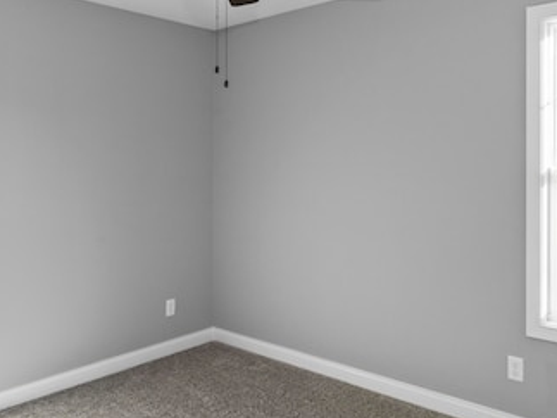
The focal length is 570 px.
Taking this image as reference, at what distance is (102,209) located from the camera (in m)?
3.85

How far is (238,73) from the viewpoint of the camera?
14.3 feet

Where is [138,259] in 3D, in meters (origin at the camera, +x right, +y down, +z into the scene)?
(-0.99, 0.35, 4.09)

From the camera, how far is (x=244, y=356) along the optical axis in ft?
14.0

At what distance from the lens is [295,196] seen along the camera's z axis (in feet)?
13.3

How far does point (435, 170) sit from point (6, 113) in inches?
100.0

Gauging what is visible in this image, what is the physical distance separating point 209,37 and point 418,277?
2.47 meters

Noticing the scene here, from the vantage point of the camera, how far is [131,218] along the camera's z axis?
402 cm

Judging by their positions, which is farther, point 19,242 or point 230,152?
point 230,152

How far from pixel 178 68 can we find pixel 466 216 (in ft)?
7.75

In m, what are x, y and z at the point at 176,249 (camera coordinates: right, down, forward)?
(-0.77, 0.30, 4.34)

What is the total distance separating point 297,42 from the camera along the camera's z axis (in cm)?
393

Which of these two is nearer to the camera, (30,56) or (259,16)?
(30,56)

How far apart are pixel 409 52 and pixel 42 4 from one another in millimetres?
2262

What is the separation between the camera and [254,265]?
4352 mm

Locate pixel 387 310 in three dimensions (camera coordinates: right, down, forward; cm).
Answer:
(68, 62, 358)

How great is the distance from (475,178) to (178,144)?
7.21ft

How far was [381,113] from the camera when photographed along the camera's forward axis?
11.5ft

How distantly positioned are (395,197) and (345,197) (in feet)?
1.26

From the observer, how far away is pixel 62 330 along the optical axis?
3692mm
